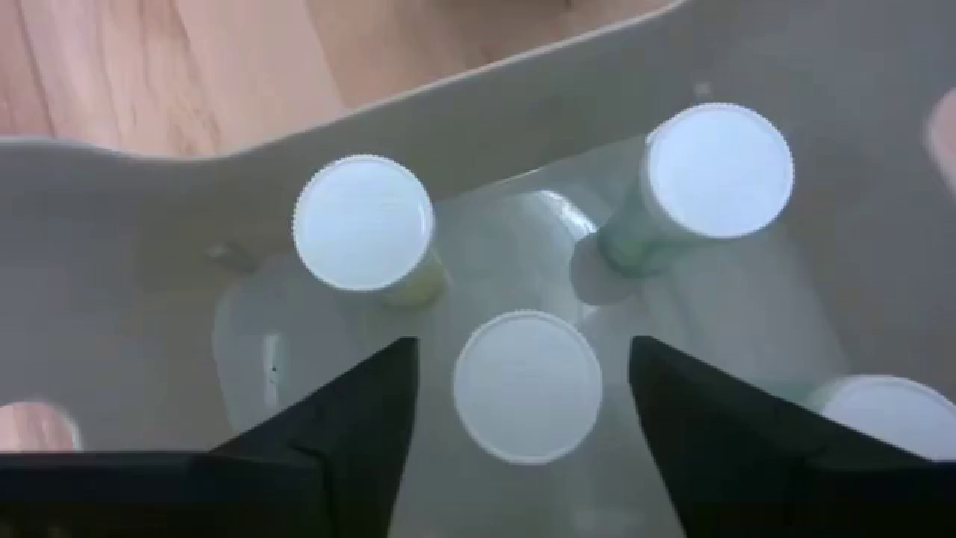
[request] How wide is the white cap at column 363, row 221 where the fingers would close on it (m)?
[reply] 0.028 meters.
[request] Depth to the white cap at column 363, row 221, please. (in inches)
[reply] 3.8 inches.
